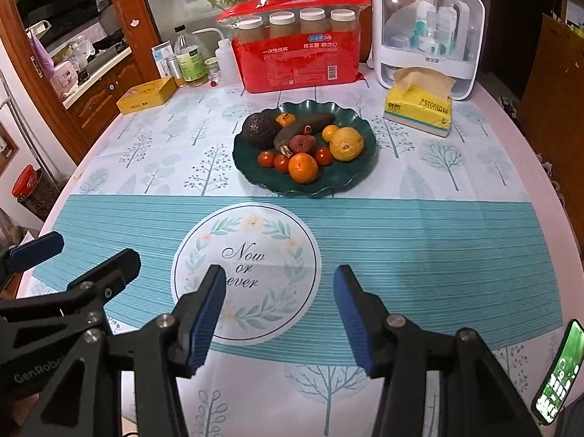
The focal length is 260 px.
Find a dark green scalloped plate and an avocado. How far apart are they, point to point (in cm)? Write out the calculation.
Dark green scalloped plate: at (338, 176), depth: about 37.8 cm
Avocado: at (260, 128), depth: about 41.1 cm
Gap in the image plane: about 14.4 cm
Depth gap = 41.1 - 37.8 = 3.3 cm
Distance = sqrt(gap in the image plane^2 + depth gap^2) = sqrt(14.4^2 + 3.3^2) = 14.8 cm
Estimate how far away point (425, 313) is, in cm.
24.7
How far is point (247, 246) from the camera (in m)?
0.340
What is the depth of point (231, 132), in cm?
50.3
